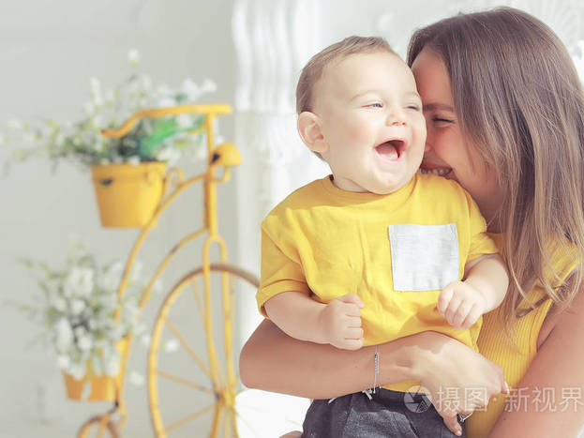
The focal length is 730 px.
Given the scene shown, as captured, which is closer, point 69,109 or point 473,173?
point 473,173

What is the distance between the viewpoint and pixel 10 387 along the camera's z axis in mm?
3334

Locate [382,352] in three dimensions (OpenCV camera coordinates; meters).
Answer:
(0.13, 0.19, 1.05)

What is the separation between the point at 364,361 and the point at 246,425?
4.40 ft

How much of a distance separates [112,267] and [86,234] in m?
0.73

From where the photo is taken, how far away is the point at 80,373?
7.72ft

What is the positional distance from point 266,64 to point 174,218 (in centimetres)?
85

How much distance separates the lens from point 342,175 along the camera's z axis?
107cm

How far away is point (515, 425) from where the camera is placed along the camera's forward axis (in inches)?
40.9

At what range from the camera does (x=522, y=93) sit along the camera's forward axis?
3.64 ft

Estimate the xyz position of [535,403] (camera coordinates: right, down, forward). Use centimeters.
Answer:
(35, 26, 103)

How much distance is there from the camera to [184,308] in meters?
2.90

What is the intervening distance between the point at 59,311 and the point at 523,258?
1.72 m

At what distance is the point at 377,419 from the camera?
1034mm

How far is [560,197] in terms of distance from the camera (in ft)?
3.66

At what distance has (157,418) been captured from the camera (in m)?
2.46

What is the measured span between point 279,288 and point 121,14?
220 cm

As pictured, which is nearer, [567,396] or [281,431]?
[567,396]

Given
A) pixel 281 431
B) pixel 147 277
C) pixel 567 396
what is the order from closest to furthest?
pixel 567 396, pixel 281 431, pixel 147 277

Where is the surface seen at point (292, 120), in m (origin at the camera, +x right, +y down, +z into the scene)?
(0.00, -0.31, 2.31)

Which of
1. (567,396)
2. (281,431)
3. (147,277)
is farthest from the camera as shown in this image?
(147,277)

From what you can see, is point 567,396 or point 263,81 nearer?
point 567,396

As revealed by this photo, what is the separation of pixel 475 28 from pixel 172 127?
4.27 feet
